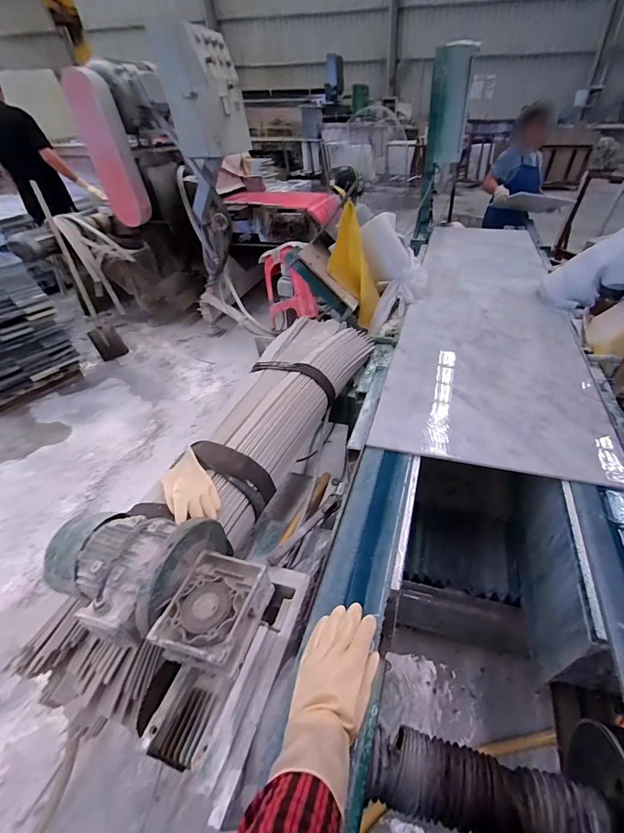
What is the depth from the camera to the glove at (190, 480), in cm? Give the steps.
Edges: (184, 453), (216, 519)
Physical span across the line of sight ≈ 18.0 cm
Apparent span = √((216 − 184)² + (519 − 453)²) = 73 px
Focal length ≈ 360 px
Depth = focal length × physical span ÷ apparent span = 360 × 18.0 ÷ 73 = 88.8 cm
